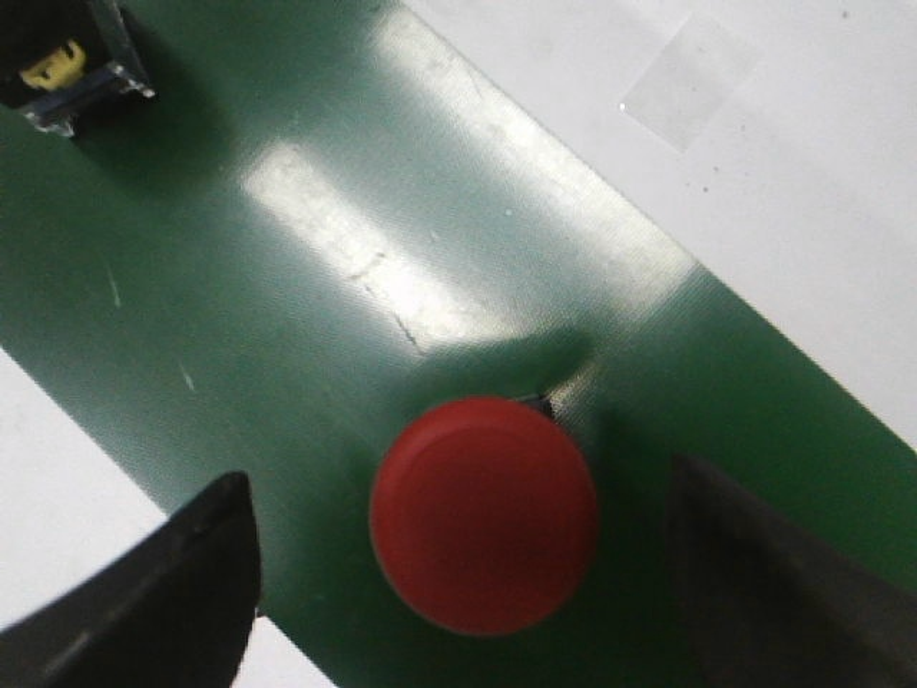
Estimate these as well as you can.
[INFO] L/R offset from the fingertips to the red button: right by 0.2cm
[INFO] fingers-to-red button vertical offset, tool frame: up by 0.2cm
